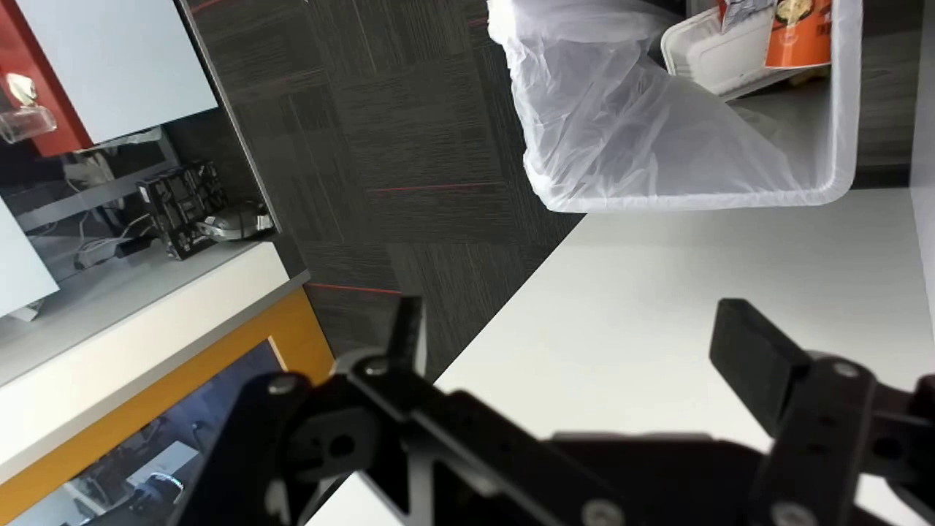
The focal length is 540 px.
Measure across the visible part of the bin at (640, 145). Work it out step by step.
Real size ≈ 38.4 cm
Edge pixels: (516, 106), (858, 106)
Apparent size = 858 − 516 = 342 px
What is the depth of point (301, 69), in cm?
202.9
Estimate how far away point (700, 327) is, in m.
0.828
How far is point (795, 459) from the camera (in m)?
0.081
